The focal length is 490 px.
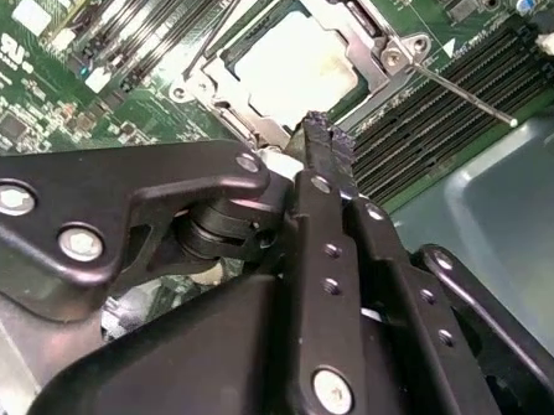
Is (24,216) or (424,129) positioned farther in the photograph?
(424,129)

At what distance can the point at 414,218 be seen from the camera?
0.800ft

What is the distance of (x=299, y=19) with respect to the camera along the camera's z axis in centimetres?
19.7

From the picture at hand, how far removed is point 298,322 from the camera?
0.072 meters

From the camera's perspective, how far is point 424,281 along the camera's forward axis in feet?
0.324

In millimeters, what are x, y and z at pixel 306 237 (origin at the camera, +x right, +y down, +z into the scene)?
(6, 6, 93)

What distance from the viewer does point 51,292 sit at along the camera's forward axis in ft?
0.218

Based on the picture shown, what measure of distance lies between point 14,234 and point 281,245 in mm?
50

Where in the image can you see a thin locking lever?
(466,94)

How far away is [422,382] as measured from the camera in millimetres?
77

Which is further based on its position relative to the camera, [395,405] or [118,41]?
[118,41]

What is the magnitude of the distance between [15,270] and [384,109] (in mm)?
188

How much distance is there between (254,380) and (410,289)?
3.8 cm

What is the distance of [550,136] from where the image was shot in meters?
0.217

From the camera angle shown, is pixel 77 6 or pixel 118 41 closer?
pixel 77 6

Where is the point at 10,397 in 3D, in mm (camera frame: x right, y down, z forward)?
(-36, 26, 67)

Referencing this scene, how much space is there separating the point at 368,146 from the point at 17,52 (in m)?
0.166

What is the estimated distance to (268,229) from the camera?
0.114m
